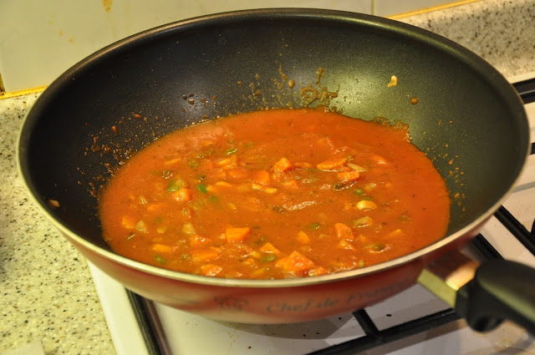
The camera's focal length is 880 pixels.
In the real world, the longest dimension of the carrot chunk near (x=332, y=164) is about 0.02 m.
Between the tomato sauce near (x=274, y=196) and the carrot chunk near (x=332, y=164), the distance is 0.05 m.
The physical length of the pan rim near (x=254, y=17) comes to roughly 0.30 m.
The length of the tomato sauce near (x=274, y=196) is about 0.20 m.
